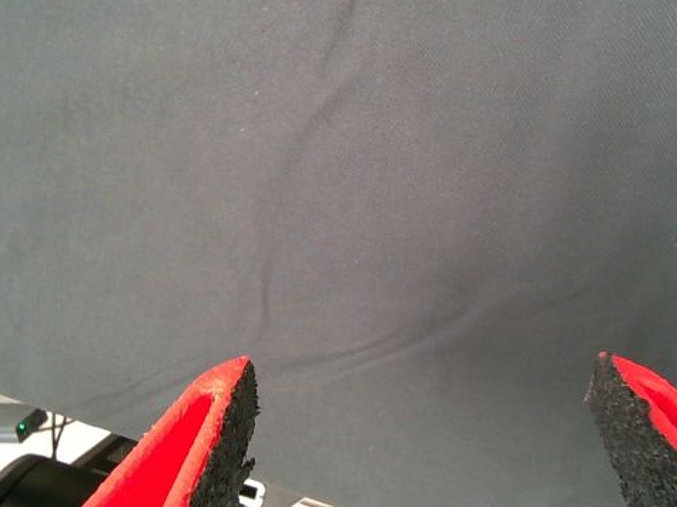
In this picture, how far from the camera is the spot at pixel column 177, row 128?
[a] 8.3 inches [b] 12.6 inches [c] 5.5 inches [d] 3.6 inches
a
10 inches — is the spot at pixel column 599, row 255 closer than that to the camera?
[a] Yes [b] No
a
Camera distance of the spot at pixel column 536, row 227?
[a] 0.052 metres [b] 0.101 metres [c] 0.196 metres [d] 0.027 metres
c
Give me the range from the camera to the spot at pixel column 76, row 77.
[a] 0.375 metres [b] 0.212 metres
b
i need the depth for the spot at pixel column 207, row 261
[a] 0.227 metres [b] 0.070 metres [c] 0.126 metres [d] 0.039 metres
a
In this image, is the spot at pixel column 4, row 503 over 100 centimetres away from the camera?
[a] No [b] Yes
a
